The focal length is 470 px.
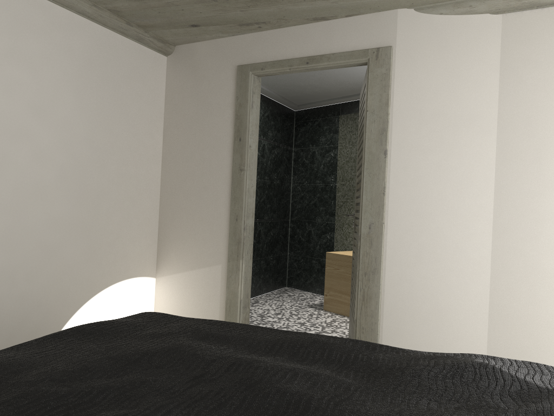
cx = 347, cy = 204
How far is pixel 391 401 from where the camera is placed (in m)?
1.26

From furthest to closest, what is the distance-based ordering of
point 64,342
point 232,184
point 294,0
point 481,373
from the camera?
1. point 232,184
2. point 294,0
3. point 64,342
4. point 481,373

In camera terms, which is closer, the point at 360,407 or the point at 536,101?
the point at 360,407

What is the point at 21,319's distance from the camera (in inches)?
132

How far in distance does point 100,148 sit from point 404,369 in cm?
347

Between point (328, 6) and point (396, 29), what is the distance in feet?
1.76

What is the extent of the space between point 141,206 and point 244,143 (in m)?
1.19

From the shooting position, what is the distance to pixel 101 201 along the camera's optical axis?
3966 mm

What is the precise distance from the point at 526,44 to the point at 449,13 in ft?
1.92

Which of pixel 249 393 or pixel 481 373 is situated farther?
pixel 481 373

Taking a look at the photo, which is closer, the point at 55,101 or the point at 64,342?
the point at 64,342

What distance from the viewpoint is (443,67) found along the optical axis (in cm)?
340

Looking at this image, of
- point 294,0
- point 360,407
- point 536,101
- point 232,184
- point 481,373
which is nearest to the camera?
point 360,407

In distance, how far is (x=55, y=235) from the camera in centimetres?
357

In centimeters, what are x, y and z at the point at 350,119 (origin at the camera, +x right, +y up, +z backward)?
(4, 120, -666)

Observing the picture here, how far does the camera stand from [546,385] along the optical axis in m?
1.46

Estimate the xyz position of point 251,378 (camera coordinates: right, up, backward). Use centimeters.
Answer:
(-27, -49, -133)

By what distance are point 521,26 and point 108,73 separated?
3.29 meters

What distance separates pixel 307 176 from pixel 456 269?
4.26 metres

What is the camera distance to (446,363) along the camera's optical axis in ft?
5.02

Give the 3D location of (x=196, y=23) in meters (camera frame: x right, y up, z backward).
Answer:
(-1.27, 1.53, -3.98)

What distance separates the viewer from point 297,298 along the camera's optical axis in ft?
21.8

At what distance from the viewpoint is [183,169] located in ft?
14.8
